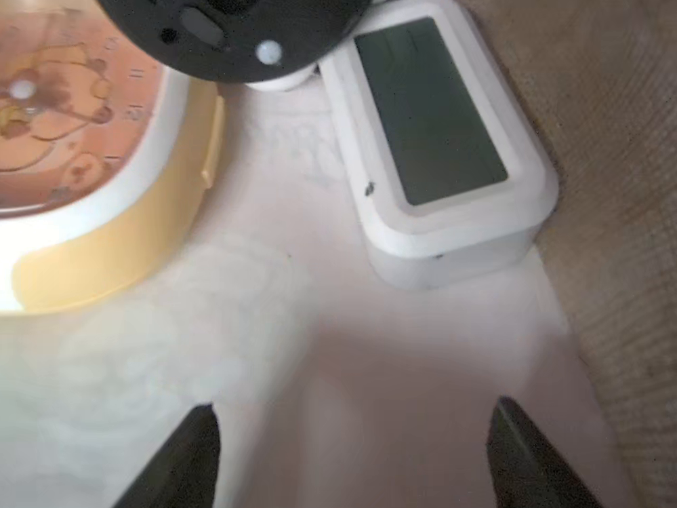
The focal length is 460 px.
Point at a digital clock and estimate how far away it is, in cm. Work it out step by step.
Pixel: (436, 135)
Endpoints: (343, 165), (523, 112)
Apparent span = sqrt((523 - 343)**2 + (165 - 112)**2) = 188 px
Real span ~ 5.7 cm
Depth = focal length * real span / apparent span = 460 * 5.7 / 188 = 13.9 cm
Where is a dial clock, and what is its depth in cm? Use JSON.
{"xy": [8, 144], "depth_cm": 13.5}
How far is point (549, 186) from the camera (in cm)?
12.7
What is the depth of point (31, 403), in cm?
12.7
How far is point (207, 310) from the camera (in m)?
0.14
